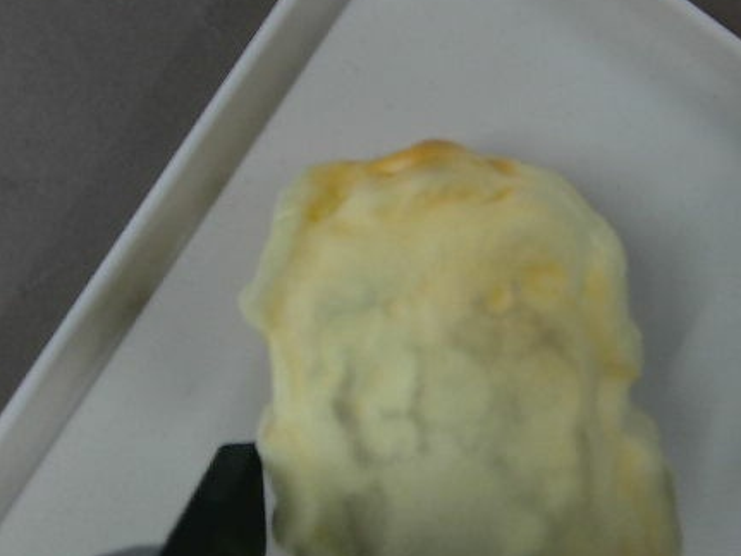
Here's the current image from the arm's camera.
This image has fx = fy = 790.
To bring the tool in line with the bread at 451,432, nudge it left.
